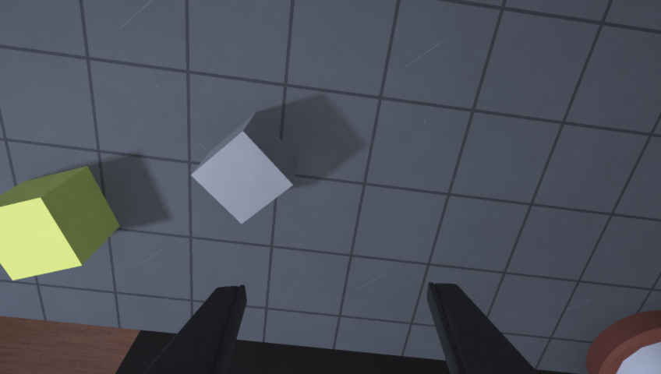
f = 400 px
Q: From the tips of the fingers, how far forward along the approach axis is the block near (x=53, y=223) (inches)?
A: 4
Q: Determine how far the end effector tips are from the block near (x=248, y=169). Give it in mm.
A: 123
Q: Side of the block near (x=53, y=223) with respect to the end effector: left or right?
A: left
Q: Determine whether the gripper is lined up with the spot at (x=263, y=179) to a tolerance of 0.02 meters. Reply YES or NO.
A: NO.
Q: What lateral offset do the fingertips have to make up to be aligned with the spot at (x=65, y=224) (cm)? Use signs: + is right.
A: -16
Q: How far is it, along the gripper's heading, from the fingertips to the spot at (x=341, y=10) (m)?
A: 0.15
